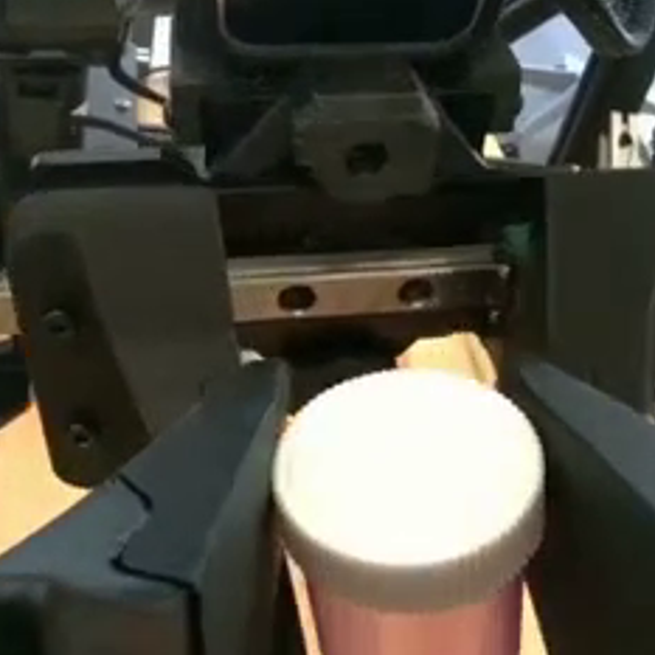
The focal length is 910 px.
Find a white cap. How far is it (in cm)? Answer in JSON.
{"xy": [409, 479], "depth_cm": 8.2}
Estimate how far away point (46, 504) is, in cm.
40.0
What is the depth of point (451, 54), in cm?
14.7
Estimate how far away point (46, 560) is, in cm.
6.1
